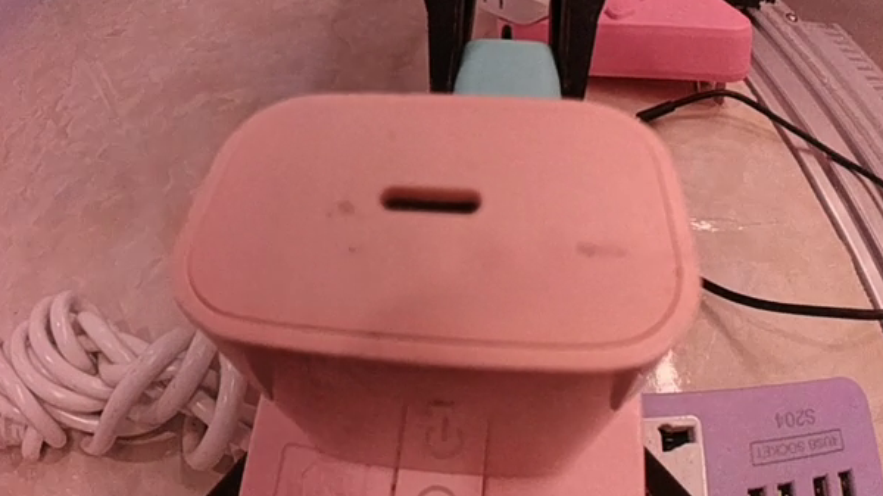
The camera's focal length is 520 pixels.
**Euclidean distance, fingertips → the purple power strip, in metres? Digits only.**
0.099

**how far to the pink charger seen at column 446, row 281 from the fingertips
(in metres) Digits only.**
0.064

